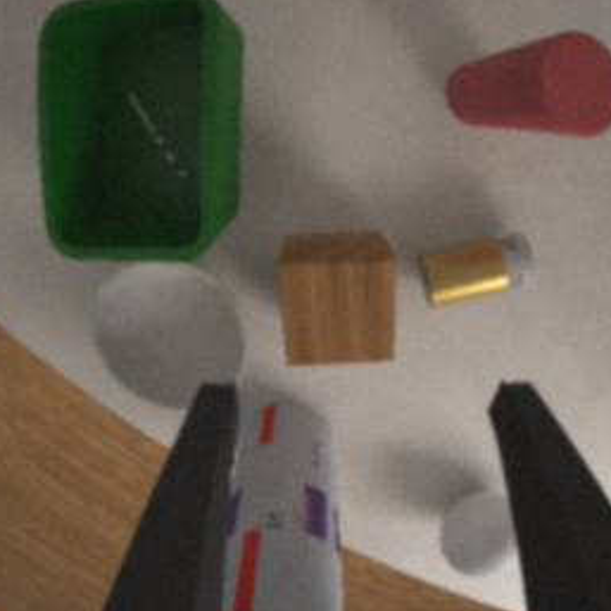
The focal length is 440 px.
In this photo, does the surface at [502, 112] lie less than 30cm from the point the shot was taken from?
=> Yes.
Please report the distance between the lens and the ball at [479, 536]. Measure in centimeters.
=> 22.3cm.
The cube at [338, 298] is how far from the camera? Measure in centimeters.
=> 16.6cm.
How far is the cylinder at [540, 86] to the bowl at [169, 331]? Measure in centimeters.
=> 19.4cm.
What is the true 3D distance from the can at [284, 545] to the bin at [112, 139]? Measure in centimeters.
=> 18.9cm.
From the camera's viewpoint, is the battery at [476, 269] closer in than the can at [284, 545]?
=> No.
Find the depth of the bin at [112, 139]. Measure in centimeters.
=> 18.1cm.
